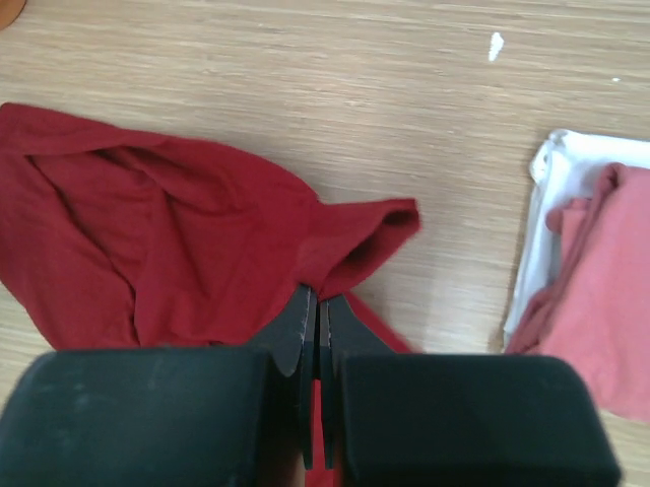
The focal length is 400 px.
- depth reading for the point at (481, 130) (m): 0.392
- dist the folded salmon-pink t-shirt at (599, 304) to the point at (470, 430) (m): 0.361
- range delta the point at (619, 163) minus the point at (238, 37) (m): -0.110
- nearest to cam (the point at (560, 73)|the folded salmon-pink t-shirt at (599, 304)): folded salmon-pink t-shirt at (599, 304)
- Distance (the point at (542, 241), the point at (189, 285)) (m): 0.343
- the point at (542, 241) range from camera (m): 0.362
